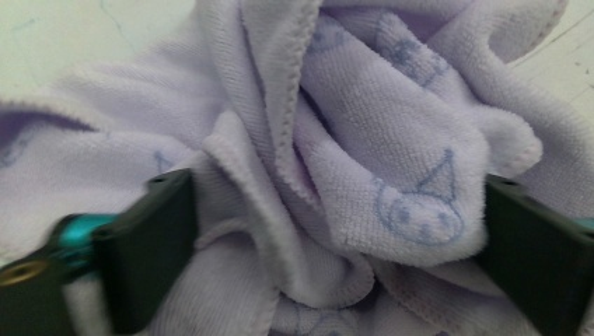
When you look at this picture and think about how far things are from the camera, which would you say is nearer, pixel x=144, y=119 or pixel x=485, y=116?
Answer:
pixel x=485, y=116
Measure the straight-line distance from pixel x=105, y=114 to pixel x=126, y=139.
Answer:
roughly 2.4 cm
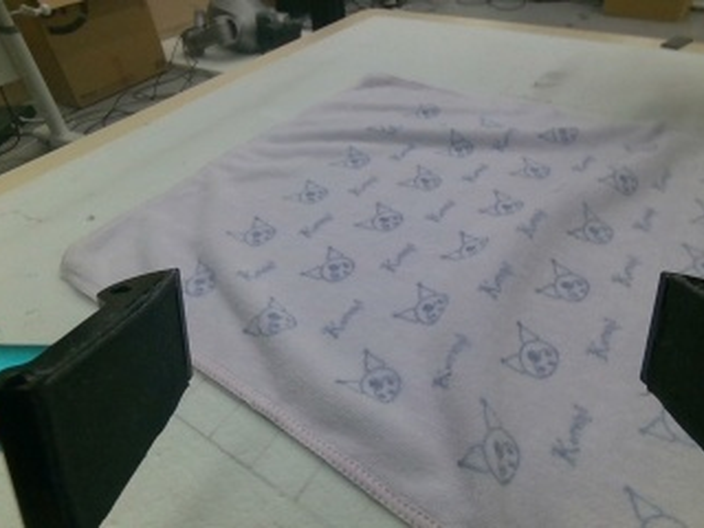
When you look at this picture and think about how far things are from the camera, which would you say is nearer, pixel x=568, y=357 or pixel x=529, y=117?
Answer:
pixel x=568, y=357
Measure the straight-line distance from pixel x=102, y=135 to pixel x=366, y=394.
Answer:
roughly 37.9 cm
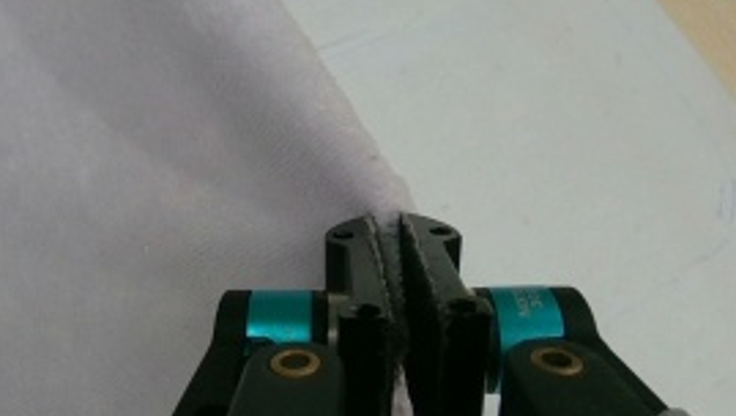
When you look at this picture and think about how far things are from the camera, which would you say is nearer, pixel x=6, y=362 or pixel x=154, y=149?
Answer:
pixel x=6, y=362
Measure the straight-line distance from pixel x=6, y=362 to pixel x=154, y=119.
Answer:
roughly 8.1 cm
